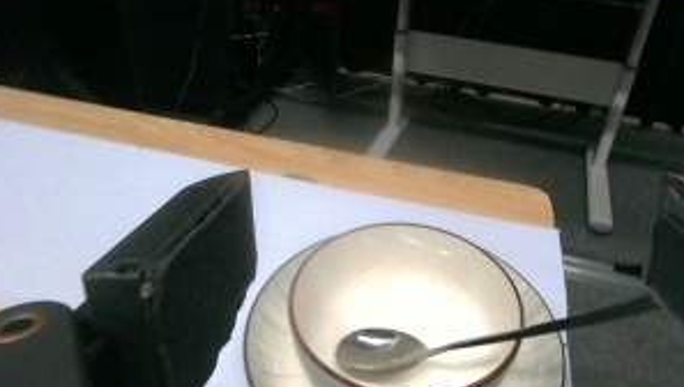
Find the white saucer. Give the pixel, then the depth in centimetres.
(282,385), 26.4 cm
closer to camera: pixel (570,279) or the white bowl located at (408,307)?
The white bowl located at (408,307)
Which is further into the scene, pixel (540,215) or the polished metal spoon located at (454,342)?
Pixel (540,215)
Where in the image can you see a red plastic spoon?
Not in the image
